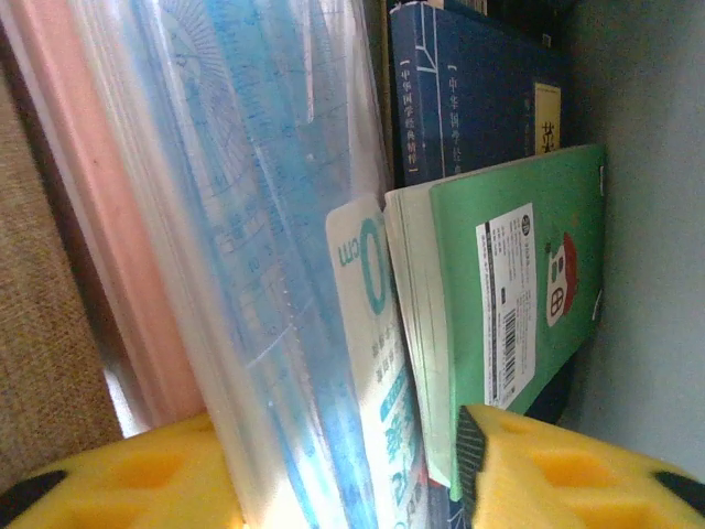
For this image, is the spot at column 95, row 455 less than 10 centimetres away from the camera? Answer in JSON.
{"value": true}

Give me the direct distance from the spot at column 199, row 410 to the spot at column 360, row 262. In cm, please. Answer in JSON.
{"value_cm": 4.5}

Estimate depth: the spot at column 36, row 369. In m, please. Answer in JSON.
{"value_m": 0.063}

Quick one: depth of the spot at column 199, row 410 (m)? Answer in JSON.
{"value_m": 0.077}

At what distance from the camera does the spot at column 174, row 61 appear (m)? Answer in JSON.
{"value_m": 0.061}

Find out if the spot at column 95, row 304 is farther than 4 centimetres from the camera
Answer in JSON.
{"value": true}

